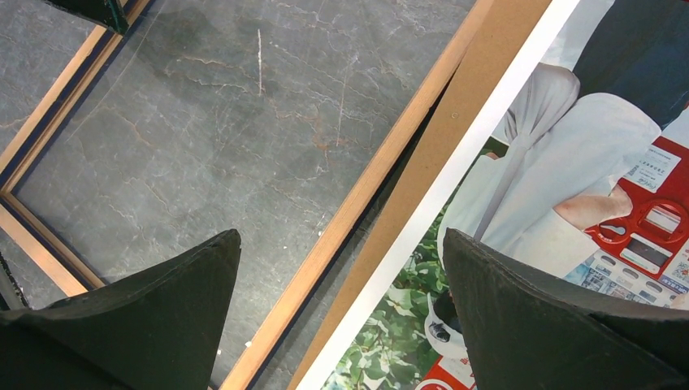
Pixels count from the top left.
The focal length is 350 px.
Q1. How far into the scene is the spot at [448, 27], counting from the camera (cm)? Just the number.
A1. 28.9

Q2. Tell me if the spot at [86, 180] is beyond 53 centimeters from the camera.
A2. no

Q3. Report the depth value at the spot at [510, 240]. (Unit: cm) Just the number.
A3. 21.5

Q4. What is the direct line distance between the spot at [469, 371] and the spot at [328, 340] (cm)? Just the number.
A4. 9.2

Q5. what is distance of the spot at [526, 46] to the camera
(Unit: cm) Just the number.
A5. 22.2

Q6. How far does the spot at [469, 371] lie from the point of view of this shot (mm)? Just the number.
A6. 213

